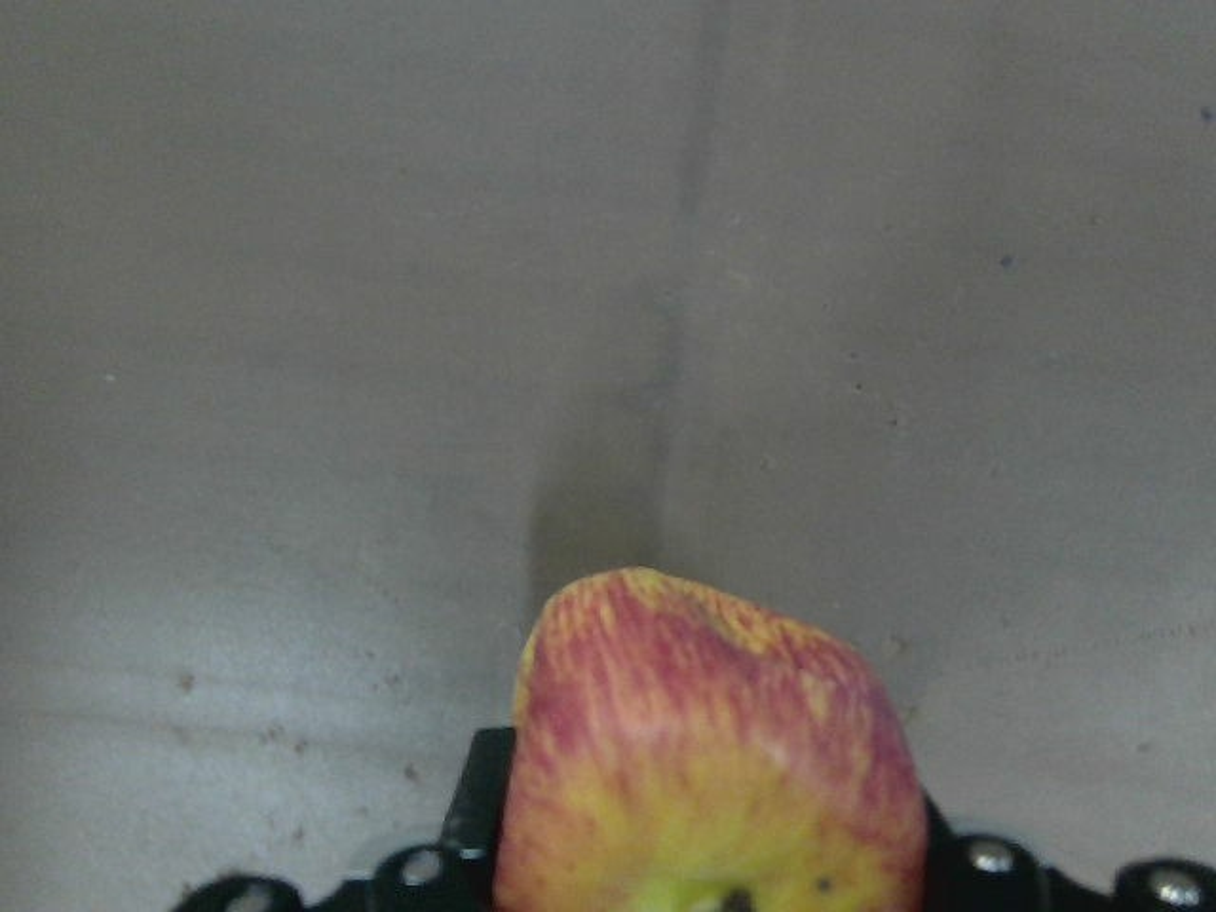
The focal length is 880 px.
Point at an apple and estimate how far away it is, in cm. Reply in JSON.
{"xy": [711, 760], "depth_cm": 11.6}
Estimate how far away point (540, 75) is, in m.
0.167
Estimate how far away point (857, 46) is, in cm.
16.7
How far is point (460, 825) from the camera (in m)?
0.125
